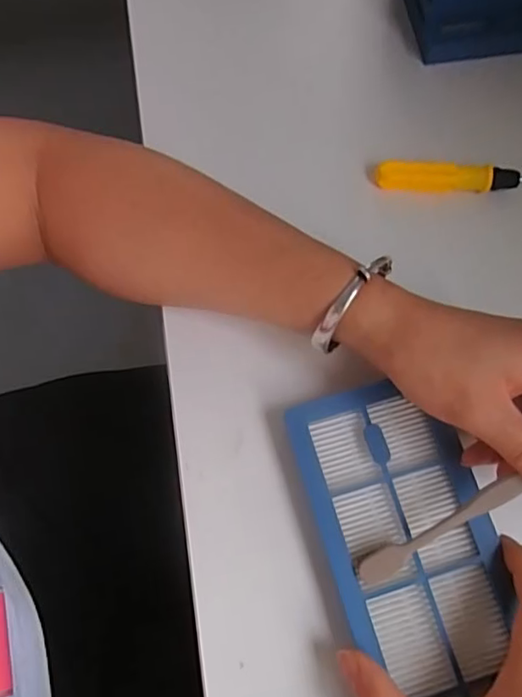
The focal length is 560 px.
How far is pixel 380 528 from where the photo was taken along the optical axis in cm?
28.6

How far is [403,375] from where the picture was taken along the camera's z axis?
26.7 centimetres

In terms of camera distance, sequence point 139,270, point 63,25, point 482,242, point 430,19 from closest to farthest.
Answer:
1. point 139,270
2. point 430,19
3. point 482,242
4. point 63,25

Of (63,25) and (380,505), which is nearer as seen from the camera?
(380,505)

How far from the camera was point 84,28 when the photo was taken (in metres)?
1.658

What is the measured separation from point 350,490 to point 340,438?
2.8 centimetres

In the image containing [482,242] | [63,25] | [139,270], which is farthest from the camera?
[63,25]

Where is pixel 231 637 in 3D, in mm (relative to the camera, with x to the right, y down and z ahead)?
(-15, 151, 286)

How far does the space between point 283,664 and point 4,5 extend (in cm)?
185.0

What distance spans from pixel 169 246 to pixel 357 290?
10.3 cm

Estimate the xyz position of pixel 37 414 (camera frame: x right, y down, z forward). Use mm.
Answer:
(-209, 64, 534)

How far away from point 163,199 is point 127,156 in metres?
0.034

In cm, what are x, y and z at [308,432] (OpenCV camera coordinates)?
(2.7, 4.7, 30.6)

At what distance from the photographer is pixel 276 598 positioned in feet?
0.957

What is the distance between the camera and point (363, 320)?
27.3cm

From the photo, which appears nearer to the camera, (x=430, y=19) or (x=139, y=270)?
(x=139, y=270)

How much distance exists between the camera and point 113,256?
31.7cm

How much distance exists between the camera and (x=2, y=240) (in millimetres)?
322

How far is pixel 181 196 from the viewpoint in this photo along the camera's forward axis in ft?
1.021

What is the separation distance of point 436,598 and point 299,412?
0.392 ft

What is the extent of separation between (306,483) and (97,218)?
0.596 feet

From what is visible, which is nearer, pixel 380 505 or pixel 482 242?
pixel 380 505

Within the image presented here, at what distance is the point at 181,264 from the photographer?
306mm
